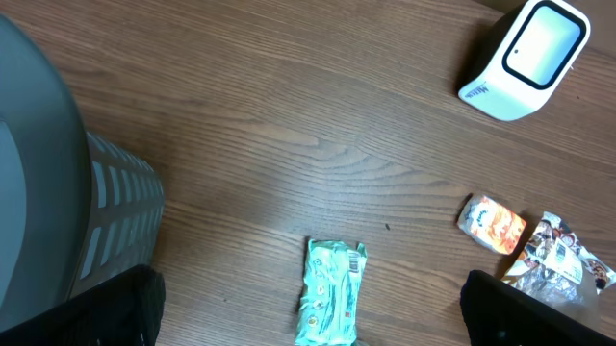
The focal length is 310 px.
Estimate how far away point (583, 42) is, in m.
0.358
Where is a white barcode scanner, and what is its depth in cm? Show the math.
Pixel: (537, 37)
Edges: (489, 34), (559, 81)
Size in pixels = sqrt((559 - 489)^2 + (81 - 34)^2) = 84 px
Real size ≈ 10.3 cm
Depth = focal length * real size / size in pixels = 310 * 10.3 / 84 = 38.0 cm
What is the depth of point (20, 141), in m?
0.093
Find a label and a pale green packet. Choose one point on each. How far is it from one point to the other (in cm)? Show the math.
Label: pixel (561, 260), depth ≈ 41.6 cm
Pale green packet: pixel (334, 260), depth ≈ 36.9 cm
Offset across the image ≈ 31.0 cm
Depth offset = 41.6 - 36.9 = 4.7 cm
Total distance = sqrt(offset across the image^2 + depth offset^2) = sqrt(31.0^2 + 4.7^2) = 31.4 cm
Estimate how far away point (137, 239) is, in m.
0.248
